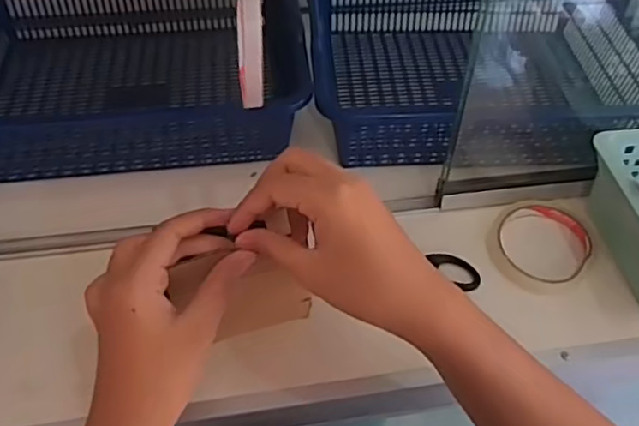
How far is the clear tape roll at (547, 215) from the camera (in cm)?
53.8
